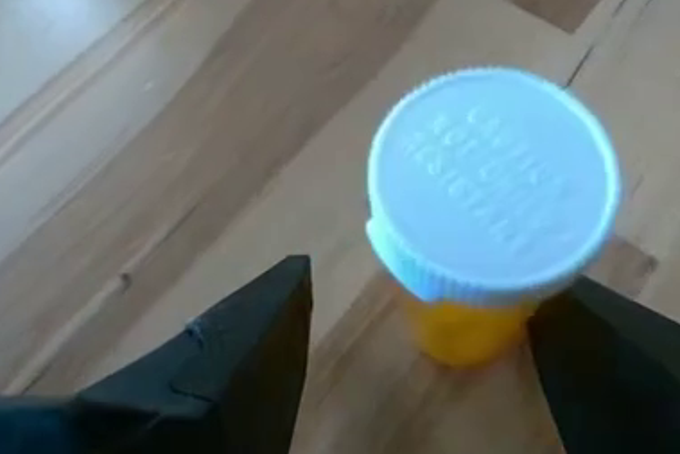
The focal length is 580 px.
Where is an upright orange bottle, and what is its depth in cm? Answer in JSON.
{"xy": [479, 261], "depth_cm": 5.8}
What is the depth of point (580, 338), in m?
0.084
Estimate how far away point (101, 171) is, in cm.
14.0
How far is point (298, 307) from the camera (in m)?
0.090
